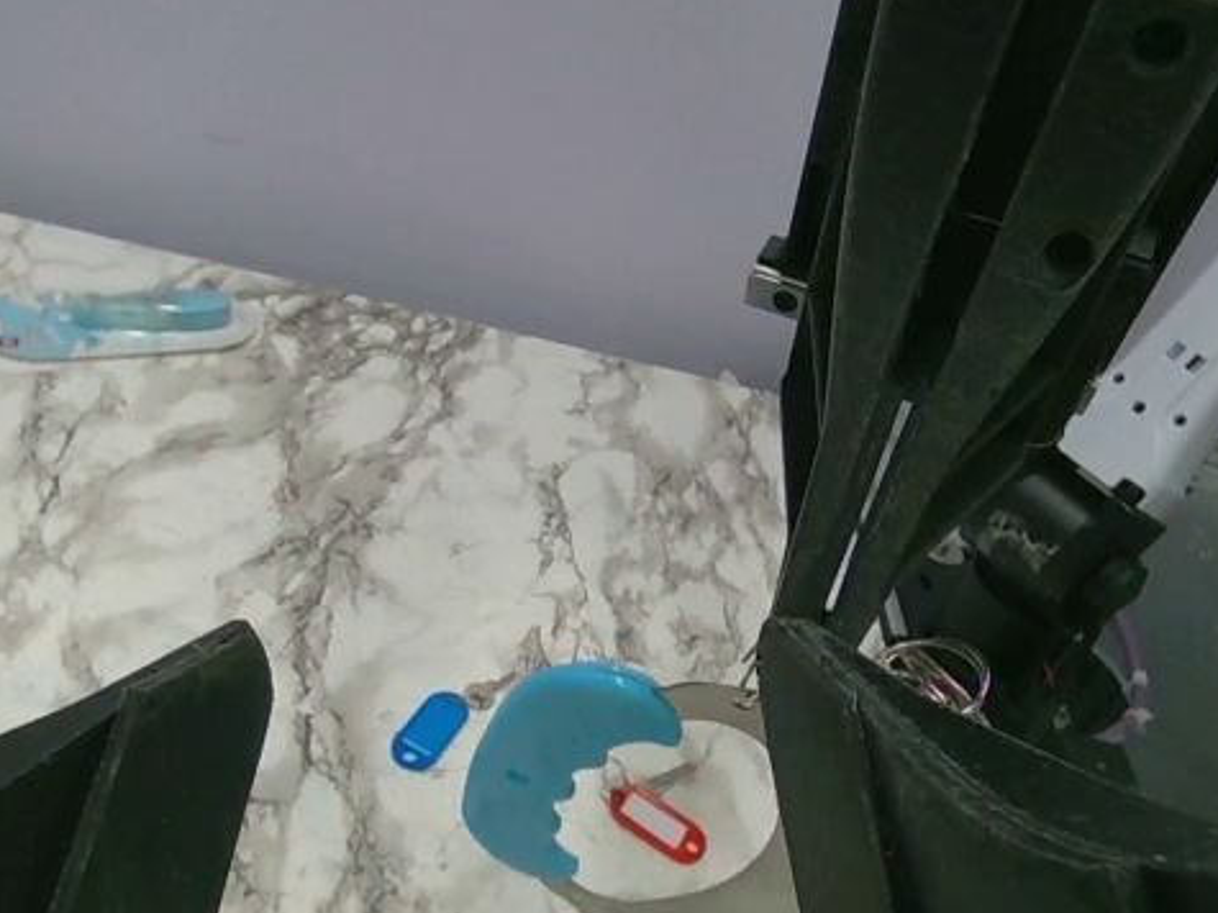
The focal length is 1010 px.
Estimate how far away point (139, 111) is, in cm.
71.4
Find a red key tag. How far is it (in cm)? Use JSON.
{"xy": [639, 809], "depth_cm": 46.4}
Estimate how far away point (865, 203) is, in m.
0.171
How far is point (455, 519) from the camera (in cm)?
58.4
